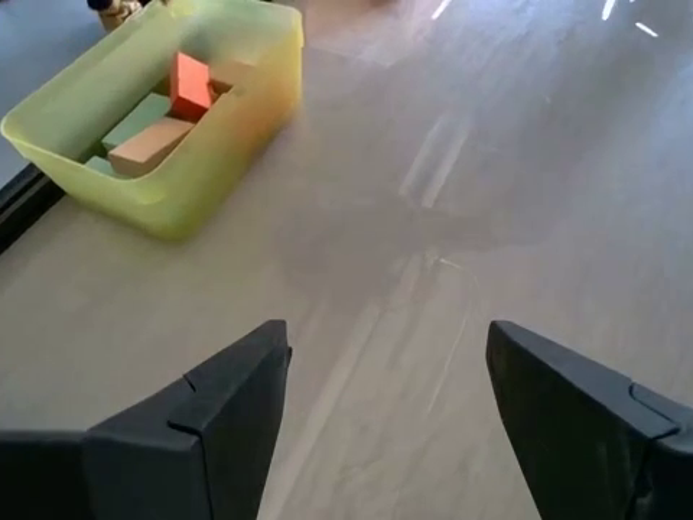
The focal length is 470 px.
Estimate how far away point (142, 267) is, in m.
0.302
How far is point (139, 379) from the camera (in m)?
0.259
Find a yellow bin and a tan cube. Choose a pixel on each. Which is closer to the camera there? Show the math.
Yellow bin: pixel (247, 31), depth ≈ 36.1 cm
Tan cube: pixel (137, 156), depth ≈ 31.5 cm
Comparison: 31.5 < 36.1
Closer to the camera: tan cube
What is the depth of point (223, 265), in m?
0.297
